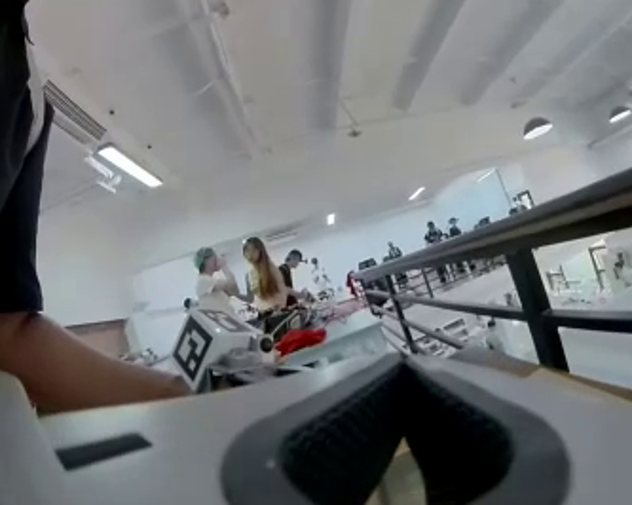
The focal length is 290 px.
Query: Which one's further back, the surface at x=437, y=76 or the surface at x=162, y=335?
Result: The surface at x=162, y=335
Query: Which one's further back, the surface at x=553, y=139 or the surface at x=268, y=92?
Result: The surface at x=553, y=139
Query: The surface at x=268, y=92 and the surface at x=270, y=116: distance?
Result: Around 1.7 ft
Query: is the camera less than 9 ft away from the surface at x=270, y=116
Result: No
Query: Along the viewing direction, how far away is the surface at x=629, y=2?
Result: Around 5.2 ft
Query: Depth reading at the surface at x=185, y=124?
Result: Around 12.0 ft
Query: how far the surface at x=162, y=335 from the surface at x=629, y=2
Result: Around 30.0 ft
